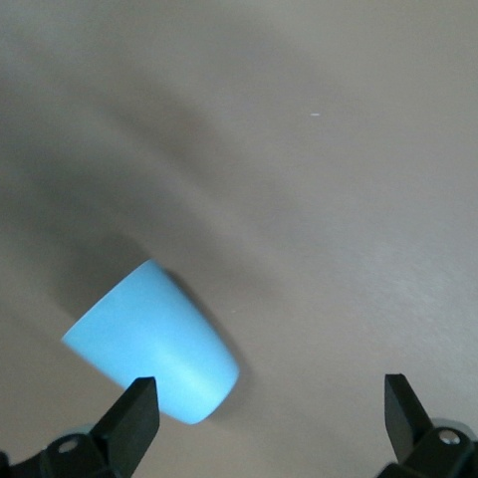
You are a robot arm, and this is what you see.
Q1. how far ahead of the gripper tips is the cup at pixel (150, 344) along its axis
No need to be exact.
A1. Roughly 8 cm.

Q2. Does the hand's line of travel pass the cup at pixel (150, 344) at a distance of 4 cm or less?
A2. no

